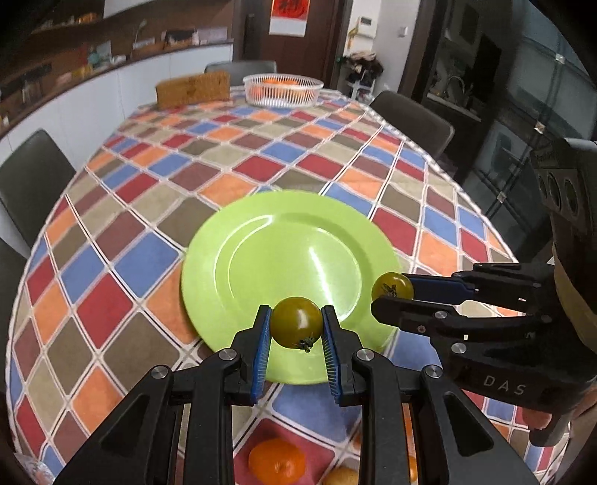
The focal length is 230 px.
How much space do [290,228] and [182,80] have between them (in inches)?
26.42

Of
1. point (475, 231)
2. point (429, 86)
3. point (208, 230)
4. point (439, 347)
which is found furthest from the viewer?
point (429, 86)

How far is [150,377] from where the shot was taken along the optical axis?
2.24 inches

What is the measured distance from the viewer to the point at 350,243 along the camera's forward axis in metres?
0.252

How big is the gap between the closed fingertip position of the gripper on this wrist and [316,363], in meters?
0.060

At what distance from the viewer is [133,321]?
0.174 metres

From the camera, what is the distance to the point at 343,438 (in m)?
0.136

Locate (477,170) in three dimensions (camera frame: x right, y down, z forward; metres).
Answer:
(1.093, -0.504, 0.997)

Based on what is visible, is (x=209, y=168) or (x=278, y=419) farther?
(x=209, y=168)

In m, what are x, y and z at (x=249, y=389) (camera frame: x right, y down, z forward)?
(-0.015, 0.044, 0.064)

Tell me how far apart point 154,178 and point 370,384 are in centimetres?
39.4

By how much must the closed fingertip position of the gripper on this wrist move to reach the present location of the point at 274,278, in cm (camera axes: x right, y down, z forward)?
(-2.0, -1.1, 8.8)

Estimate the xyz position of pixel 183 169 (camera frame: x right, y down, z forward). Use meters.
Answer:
(-0.187, -0.139, 0.329)

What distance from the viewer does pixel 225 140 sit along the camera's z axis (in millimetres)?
401

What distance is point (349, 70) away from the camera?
59.05 inches

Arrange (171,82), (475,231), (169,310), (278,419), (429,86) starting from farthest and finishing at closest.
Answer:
(429,86)
(171,82)
(475,231)
(169,310)
(278,419)

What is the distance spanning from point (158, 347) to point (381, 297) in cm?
18.4

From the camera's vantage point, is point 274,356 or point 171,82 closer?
point 274,356

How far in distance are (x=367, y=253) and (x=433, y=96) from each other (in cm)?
211.9

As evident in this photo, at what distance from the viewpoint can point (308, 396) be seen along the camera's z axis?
158mm

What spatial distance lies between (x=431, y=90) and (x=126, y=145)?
2.357m

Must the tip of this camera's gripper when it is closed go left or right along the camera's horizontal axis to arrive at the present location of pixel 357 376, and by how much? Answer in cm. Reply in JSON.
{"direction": "right", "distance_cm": 2.1}

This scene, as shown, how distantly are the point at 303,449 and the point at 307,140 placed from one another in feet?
1.601

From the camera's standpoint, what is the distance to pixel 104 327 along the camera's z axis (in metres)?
0.162

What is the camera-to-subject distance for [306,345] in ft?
0.326

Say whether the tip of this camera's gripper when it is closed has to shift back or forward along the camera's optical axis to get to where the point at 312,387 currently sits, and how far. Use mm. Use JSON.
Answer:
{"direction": "forward", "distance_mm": 32}

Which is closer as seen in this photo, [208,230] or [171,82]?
[208,230]
